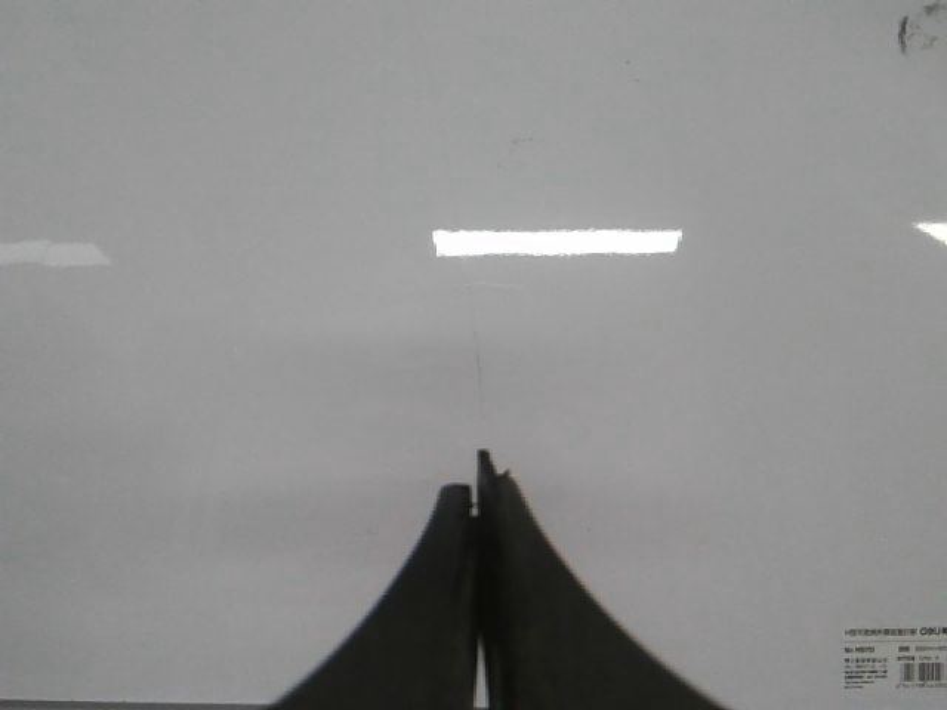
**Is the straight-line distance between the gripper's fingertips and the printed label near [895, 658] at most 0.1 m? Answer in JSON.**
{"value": false}

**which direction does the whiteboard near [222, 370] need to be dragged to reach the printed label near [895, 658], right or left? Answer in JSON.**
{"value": "right"}

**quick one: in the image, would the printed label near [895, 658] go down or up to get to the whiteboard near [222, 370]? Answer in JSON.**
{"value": "up"}

